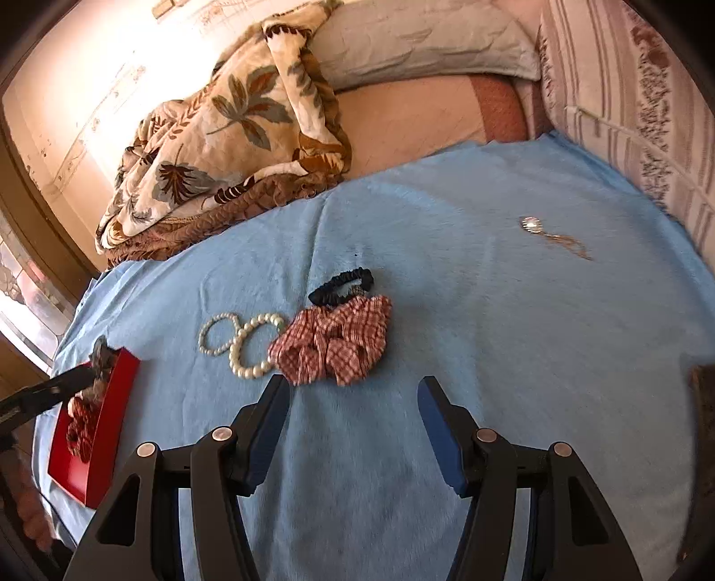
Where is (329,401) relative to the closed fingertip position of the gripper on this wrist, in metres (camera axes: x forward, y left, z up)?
(0.064, 0.018, -0.030)

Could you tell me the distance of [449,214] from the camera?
0.28 metres

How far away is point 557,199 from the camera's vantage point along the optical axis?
0.770 feet

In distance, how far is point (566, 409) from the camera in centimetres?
12.5

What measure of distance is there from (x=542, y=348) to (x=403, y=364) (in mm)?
101

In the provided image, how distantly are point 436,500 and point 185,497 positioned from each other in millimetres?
206

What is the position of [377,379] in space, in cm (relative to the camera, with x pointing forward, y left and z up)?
(19.1, -1.8, -4.9)

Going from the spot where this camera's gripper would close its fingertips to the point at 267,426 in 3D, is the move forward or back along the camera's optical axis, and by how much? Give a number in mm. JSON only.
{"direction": "back", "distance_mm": 46}

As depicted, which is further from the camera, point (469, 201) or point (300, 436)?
point (469, 201)

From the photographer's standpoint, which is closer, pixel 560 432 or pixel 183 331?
pixel 560 432

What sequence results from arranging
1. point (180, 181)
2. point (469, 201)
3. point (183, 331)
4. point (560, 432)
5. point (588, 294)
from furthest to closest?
point (180, 181) → point (183, 331) → point (469, 201) → point (588, 294) → point (560, 432)

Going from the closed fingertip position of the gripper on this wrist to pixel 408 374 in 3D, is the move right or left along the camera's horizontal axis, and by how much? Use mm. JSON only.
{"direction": "right", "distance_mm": 37}

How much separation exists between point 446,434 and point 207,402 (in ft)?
0.76

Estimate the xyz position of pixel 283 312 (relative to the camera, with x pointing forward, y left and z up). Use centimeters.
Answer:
(26.8, 6.9, -0.2)

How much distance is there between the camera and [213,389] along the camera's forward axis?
0.23 m

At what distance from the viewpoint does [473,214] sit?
0.864 feet

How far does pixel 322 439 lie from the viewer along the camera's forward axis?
0.576ft

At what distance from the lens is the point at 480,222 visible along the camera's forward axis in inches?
9.91

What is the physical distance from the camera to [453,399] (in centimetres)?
16.2

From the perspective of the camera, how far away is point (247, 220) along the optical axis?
0.46 meters

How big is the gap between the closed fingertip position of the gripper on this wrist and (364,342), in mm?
60

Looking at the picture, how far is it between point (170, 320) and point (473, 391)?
0.39 metres

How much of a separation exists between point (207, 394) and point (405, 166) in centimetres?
42.0

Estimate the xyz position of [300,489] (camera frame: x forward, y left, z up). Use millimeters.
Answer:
(155, 35, -120)

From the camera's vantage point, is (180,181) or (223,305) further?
(180,181)

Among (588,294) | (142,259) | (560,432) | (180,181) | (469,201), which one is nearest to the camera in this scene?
(560,432)

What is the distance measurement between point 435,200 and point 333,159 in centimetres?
20.3
